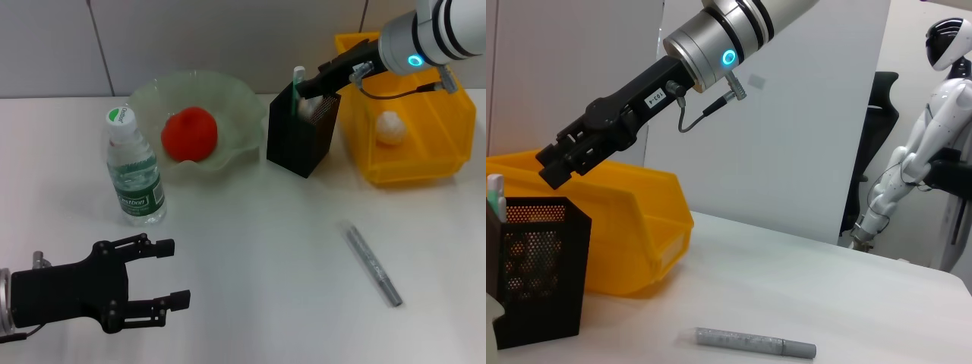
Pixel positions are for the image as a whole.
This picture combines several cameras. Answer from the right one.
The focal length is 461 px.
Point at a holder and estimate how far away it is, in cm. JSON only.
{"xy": [535, 266], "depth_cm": 37.8}
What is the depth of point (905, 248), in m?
2.577
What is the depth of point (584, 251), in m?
0.398
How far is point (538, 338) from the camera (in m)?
0.397
